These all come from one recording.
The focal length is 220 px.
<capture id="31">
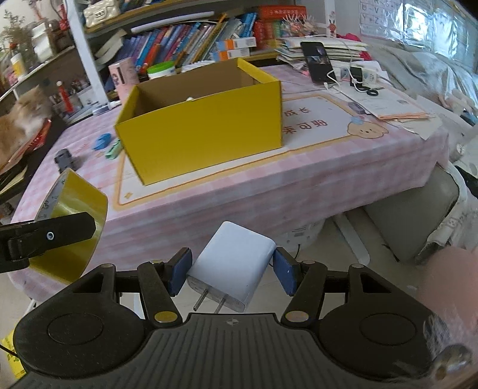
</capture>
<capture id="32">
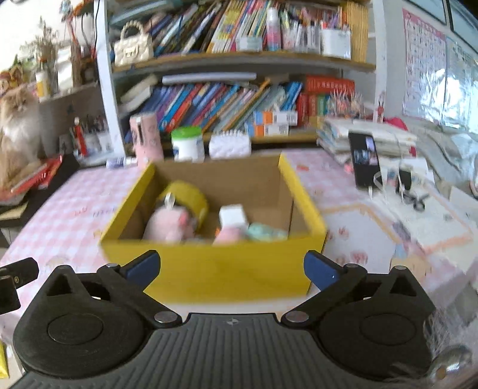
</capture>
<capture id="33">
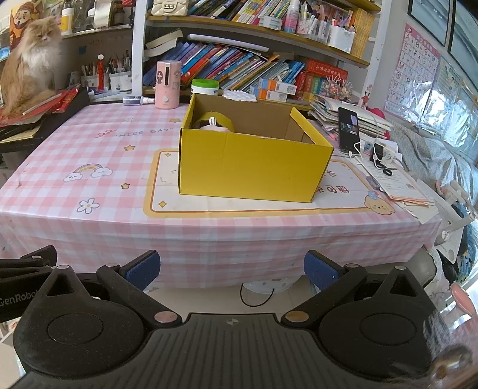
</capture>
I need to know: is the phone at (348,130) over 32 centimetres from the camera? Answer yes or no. yes
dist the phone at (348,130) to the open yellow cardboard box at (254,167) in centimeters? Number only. 46.4
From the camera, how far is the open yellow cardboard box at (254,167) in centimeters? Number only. 32.4
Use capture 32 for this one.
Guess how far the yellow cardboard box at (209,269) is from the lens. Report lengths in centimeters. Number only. 20.8
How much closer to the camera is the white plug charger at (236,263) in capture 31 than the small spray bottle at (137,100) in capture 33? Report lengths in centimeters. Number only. 54.8
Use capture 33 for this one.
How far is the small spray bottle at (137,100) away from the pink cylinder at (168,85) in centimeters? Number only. 13.5
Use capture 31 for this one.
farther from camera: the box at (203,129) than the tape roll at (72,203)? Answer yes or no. yes
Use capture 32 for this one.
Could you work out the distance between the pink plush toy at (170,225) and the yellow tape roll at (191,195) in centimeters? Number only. 7.7
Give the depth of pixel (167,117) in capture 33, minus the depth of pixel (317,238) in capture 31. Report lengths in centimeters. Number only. -41.7
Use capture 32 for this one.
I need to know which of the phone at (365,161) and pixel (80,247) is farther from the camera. phone at (365,161)
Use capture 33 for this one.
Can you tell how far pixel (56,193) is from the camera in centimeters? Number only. 30.6
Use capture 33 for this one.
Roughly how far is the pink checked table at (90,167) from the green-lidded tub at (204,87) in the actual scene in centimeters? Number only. 43.0
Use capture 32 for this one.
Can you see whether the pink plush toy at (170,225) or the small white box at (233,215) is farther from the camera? small white box
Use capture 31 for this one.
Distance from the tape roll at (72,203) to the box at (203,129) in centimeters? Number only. 21.5
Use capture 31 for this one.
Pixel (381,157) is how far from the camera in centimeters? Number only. 34.7
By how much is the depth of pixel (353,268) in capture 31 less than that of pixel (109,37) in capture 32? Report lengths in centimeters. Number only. 39.2
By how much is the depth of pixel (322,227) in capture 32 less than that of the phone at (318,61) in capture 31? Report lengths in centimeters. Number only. 30.3
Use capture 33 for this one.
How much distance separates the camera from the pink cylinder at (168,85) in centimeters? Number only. 61.3
